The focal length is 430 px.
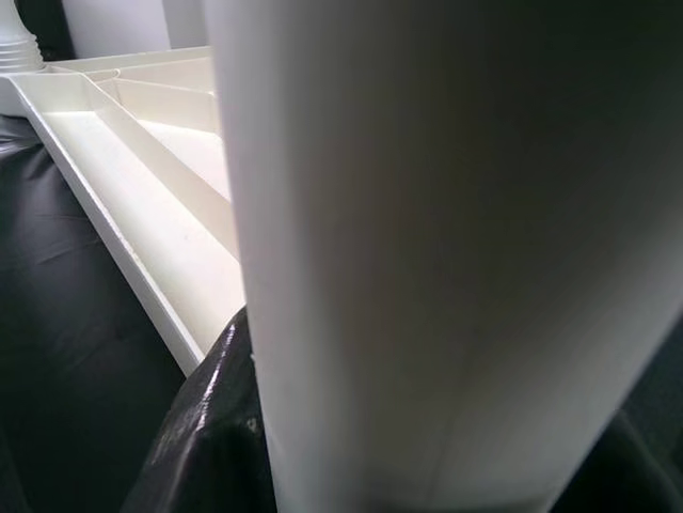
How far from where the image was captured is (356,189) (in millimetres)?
49

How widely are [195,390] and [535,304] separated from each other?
0.05 m

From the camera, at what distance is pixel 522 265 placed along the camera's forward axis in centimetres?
4.9

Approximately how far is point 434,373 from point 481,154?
0.03 m

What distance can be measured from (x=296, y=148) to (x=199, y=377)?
39 mm

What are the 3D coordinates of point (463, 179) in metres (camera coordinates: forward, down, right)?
(0.046, -0.008, 0.013)

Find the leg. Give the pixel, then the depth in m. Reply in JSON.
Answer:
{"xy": [448, 246], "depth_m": 0.049}

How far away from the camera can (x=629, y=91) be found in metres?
0.04

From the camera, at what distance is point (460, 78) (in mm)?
42

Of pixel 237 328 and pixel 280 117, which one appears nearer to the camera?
pixel 280 117

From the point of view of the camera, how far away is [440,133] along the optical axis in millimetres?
44

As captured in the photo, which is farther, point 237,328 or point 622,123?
point 237,328

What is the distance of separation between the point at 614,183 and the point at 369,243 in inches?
1.08

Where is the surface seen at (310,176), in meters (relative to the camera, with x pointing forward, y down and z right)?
(0.052, -0.009, -0.004)

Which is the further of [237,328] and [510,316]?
[237,328]

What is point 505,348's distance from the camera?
0.06 m

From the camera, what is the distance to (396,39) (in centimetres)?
4.2

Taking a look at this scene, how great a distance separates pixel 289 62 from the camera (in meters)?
0.05
